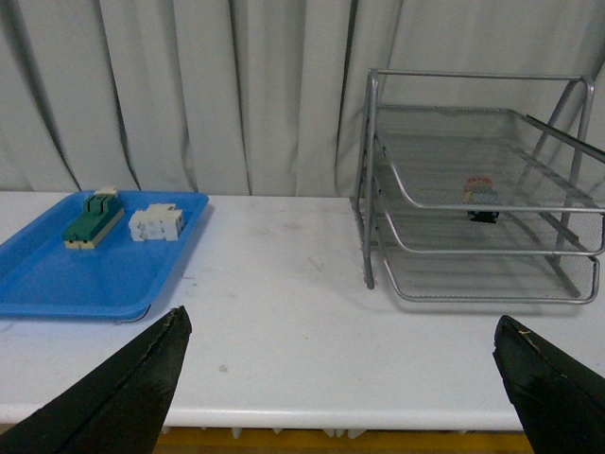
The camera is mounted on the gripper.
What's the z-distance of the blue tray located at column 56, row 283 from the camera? about 52.0cm
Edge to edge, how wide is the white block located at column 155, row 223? about 8.5cm
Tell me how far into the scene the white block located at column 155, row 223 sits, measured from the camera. about 60.5cm
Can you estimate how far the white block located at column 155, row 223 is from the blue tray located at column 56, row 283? about 16.0cm
